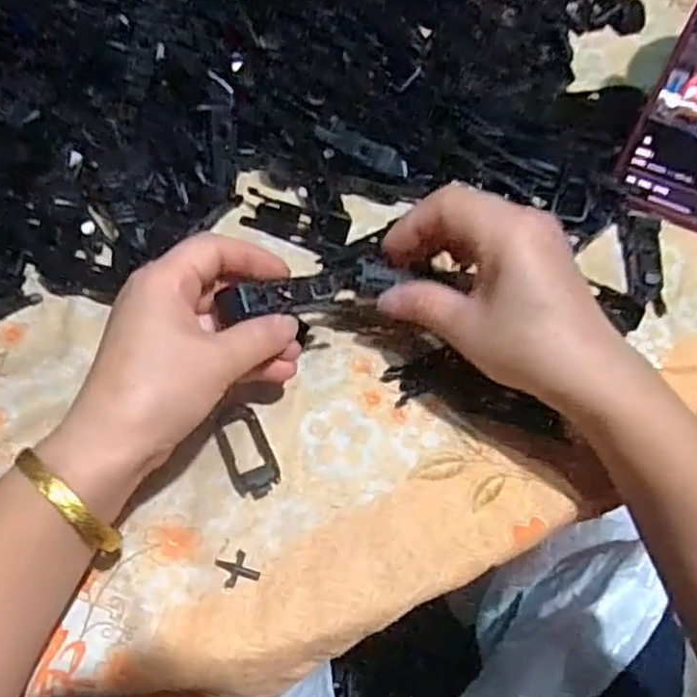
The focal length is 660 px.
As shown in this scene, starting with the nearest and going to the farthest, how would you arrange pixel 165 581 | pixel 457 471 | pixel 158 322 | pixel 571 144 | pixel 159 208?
1. pixel 158 322
2. pixel 165 581
3. pixel 457 471
4. pixel 159 208
5. pixel 571 144

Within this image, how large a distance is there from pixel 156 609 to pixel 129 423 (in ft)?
0.34

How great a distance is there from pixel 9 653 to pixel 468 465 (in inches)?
9.19

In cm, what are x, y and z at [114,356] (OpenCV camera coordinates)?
(-9.5, 0.5, 26.3)

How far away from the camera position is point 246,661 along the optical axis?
291 mm

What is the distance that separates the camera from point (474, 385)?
36.8cm

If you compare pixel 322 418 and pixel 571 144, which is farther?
pixel 571 144

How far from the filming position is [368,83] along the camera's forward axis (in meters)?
0.42

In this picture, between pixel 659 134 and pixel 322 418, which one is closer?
pixel 322 418

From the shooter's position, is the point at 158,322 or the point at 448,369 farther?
the point at 448,369

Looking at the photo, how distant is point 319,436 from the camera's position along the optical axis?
0.35 m

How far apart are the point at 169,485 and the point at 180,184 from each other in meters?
0.18

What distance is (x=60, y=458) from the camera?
247 mm

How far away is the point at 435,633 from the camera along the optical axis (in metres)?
0.80

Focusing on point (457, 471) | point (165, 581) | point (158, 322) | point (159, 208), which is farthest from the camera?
point (159, 208)

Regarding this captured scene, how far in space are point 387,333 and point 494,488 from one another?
0.11 m

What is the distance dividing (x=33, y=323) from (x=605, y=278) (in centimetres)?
33.3

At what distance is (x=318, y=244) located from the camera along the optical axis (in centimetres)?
40.8

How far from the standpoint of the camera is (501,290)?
29.8 centimetres

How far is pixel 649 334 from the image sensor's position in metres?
0.39

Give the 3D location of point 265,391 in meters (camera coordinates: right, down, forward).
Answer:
(-0.044, 0.025, 0.348)

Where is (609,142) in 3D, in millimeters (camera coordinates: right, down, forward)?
(160, -122, 447)

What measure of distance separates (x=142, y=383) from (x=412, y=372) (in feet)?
0.53
